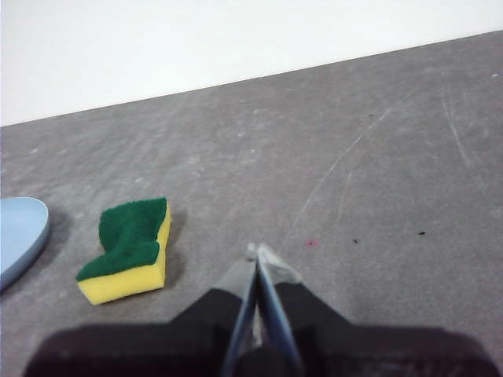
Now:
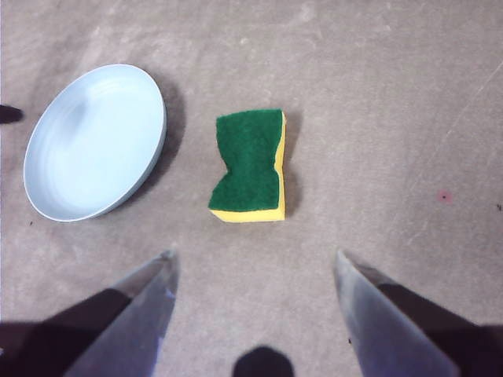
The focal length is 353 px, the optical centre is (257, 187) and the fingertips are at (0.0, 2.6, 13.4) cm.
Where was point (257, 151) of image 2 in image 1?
[139, 226]
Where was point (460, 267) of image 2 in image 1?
[336, 289]
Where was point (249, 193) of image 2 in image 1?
[125, 254]
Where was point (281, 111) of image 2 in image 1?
[166, 201]
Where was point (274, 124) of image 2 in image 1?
[159, 208]
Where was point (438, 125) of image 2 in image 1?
[297, 202]
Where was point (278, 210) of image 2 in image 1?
[156, 267]
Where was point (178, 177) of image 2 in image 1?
[45, 280]
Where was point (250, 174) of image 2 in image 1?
[129, 242]
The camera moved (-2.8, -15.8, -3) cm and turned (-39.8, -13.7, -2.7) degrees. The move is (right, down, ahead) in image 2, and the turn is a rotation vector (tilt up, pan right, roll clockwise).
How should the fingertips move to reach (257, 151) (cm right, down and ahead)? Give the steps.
Match in image 1: (139, 226)
Lens distortion: small
With the camera's turn undone = (139, 226) rotated by (39.8, 13.7, 2.7) degrees = (222, -47)
Disparity in y = -47 - 151 = -198 px
Pixels from centre = -47 - 187 = -234 px
Depth = (focal length × move down - pixels from centre × move ahead) / disparity = (353 × (-15.8) - (-234) × (-3)) / (-198) = (-5577.4 - 702) / (-198) = -6279.4 / (-198) = 31.7 cm
Right of the camera = (x - centre x) × depth / focal length = (257 - 257) × 31.7 / 353 = 0.0 cm
Down from the camera = (y - centre y) × depth / focal length = (151 - 187) × 31.7 / 353 = -3.2 cm
From the fingertips = (right, down, depth) - fingertips = (0.0, -3.2, 31.7) - (0.0, 2.6, 13.4) = (0.0, -5.8, 18.3) cm
Between the fingers? no
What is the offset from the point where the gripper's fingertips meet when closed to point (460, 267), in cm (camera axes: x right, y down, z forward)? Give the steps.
Match in image 1: (336, 289)
Lens distortion: small
With the camera's turn undone = (336, 289) rotated by (39.8, 13.7, 2.7) degrees = (442, 35)
Disparity in y = 35 - 267 = -232 px
Pixels from centre = 35 - 187 = -152 px
Depth = (focal length × move down - pixels from centre × move ahead) / disparity = (353 × (-15.8) - (-152) × (-3)) / (-232) = (-5577.4 - 456) / (-232) = -6033.4 / (-232) = 26.0 cm
Right of the camera ≈ 14.8 cm
Down from the camera ≈ 5.9 cm
From the fingertips = (right, down, depth) - fingertips = (14.8, 5.9, 26.0) - (0.0, 2.6, 13.4) = (14.8, 3.3, 12.6) cm
Between the fingers? no
